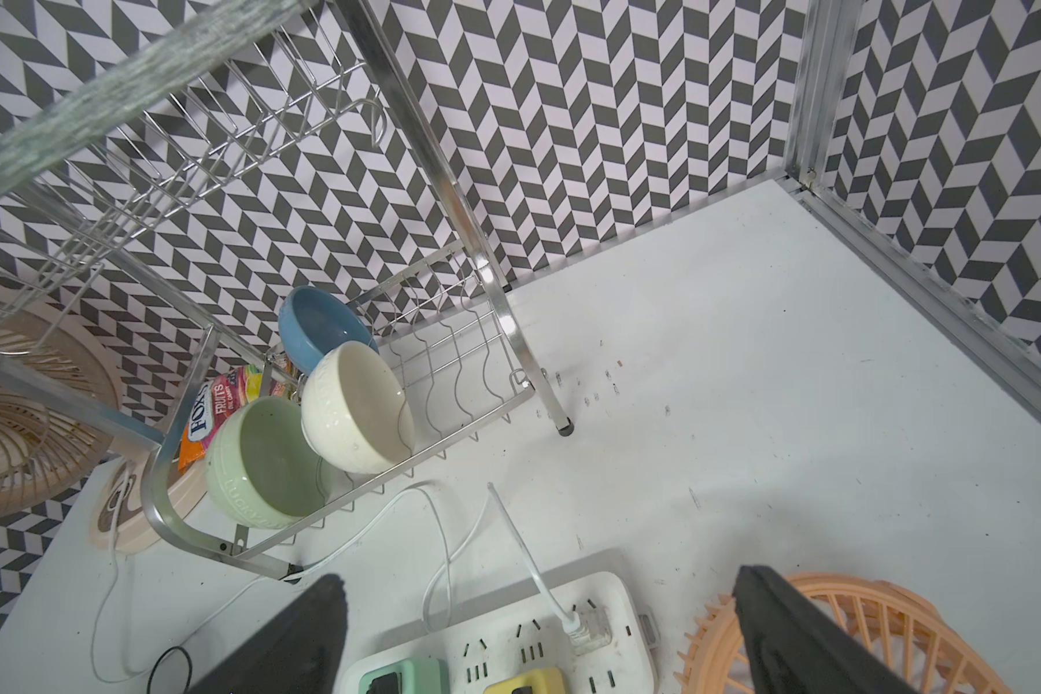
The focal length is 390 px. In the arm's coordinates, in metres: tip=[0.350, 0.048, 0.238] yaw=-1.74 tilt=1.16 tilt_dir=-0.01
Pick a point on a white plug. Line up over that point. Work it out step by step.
White plug: at (583, 626)
Spot straight below the gripper: (623, 650)
Error right in the picture ≈ -0.022 m
Error up in the picture ≈ 0.011 m
Picture right, in the arm's axes = (cos(yaw), sin(yaw)) = (cos(-1.74), sin(-1.74)) = (-0.168, -0.986)
Picture up, in the arm's axes = (-sin(yaw), cos(yaw)) = (0.986, -0.168)
Move = error right × picture right + error up × picture up = -0.022 × (-0.168, -0.986) + 0.011 × (0.986, -0.168) = (0.015, 0.020) m
Goal = tip + move = (0.350, 0.048) + (0.015, 0.020) = (0.365, 0.068) m
Length of the move = √(0.015² + 0.020²) = 0.025 m
Already lined up (within 0.02 m)? 0.025 ≥ 0.02, so no
